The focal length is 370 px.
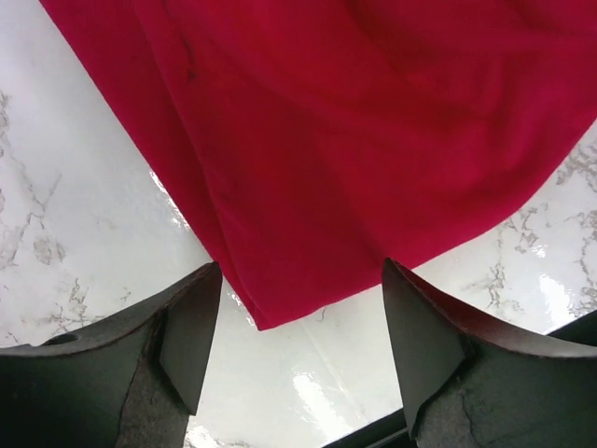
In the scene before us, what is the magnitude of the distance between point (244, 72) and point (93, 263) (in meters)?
0.107

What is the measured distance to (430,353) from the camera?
0.307 ft

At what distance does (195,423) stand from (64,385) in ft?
0.539

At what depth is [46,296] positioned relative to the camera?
165 mm

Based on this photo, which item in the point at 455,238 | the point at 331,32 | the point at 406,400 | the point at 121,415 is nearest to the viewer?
the point at 121,415

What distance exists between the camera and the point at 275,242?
0.519 ft

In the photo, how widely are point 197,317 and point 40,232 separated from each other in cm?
9.4

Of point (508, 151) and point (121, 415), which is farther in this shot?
point (508, 151)

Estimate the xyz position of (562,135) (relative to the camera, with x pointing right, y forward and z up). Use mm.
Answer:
(110, 154, 38)

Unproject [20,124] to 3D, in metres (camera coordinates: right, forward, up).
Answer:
(-0.113, 0.144, 0.040)

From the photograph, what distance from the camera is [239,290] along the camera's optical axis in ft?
0.551

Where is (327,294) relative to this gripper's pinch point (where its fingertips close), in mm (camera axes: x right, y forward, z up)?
(13, 16, -12)

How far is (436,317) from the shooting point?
90mm

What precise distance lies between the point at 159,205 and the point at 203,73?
0.059 metres

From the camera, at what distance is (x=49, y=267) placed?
0.162 meters

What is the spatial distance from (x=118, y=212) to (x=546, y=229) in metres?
0.205

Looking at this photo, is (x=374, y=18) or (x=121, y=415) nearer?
(x=121, y=415)

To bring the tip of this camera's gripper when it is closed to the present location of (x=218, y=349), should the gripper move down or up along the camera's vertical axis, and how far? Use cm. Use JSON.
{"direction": "down", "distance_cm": 4.3}

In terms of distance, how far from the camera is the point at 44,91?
14.2 cm

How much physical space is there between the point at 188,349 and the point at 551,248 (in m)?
0.182

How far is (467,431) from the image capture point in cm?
7.4

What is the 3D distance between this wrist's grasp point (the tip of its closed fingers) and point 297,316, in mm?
30

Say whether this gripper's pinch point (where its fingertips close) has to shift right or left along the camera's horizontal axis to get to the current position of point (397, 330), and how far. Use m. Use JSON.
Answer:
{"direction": "right", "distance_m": 0.034}

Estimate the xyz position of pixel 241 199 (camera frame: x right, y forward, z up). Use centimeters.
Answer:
(-2.6, 15.3, 1.1)

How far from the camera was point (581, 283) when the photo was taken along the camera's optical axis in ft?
0.640

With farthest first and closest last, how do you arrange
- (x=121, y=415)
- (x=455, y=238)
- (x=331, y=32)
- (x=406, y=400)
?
(x=455, y=238) → (x=331, y=32) → (x=406, y=400) → (x=121, y=415)
